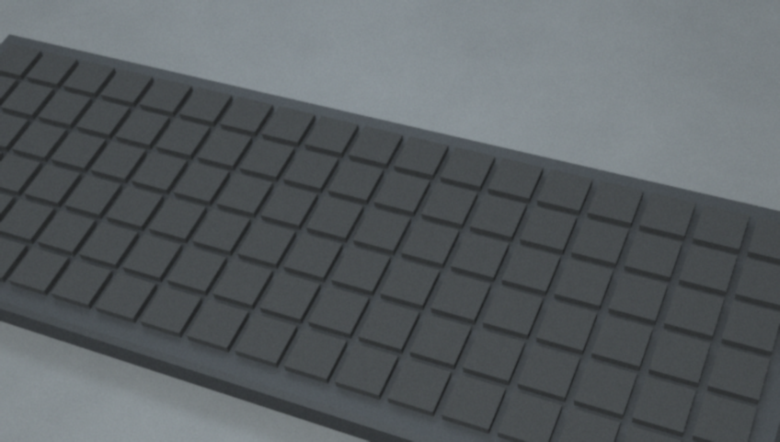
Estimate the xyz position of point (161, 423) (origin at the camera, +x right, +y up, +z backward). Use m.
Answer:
(-0.079, -0.070, -0.418)

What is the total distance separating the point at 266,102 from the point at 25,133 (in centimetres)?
9.9

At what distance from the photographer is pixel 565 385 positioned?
0.390 metres

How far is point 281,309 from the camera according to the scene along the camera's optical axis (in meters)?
0.422

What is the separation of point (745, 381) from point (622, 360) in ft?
0.127

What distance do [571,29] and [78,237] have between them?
0.225 metres

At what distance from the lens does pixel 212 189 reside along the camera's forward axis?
463 millimetres

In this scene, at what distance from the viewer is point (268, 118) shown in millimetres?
488

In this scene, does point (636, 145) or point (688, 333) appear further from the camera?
point (636, 145)

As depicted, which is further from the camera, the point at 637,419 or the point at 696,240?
the point at 696,240

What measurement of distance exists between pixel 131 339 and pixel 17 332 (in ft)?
0.177

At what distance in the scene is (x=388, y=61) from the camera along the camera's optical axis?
523 mm

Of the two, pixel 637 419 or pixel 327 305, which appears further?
pixel 327 305

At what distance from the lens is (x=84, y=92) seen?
50.8 cm

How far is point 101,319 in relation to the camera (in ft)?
1.417

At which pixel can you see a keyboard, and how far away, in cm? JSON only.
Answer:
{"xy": [376, 265], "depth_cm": 43.0}

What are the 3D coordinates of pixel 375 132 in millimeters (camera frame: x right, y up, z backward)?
(-6, 35, -473)

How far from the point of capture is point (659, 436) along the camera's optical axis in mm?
375
